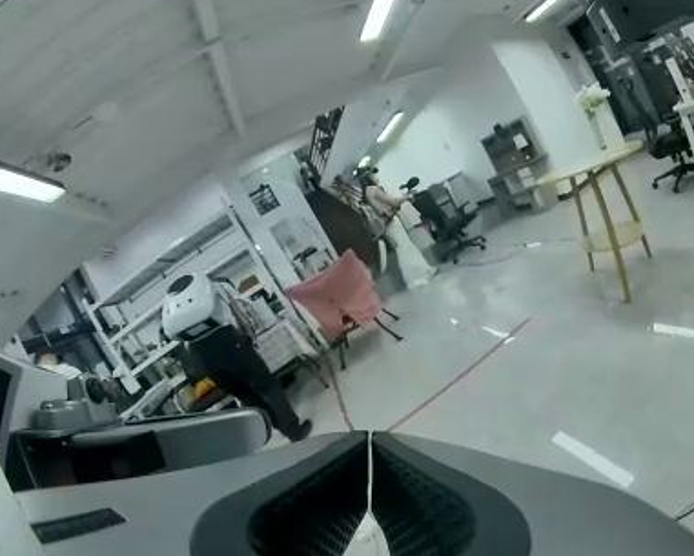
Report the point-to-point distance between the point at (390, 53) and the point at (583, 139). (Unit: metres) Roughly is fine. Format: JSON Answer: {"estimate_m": 3.0}
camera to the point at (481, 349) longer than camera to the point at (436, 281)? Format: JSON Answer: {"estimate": false}
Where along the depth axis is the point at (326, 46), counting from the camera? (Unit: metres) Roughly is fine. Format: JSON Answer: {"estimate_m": 2.5}
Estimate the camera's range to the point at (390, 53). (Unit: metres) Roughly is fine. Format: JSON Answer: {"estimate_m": 2.9}
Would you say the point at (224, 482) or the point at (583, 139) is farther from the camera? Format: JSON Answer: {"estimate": "point at (583, 139)"}
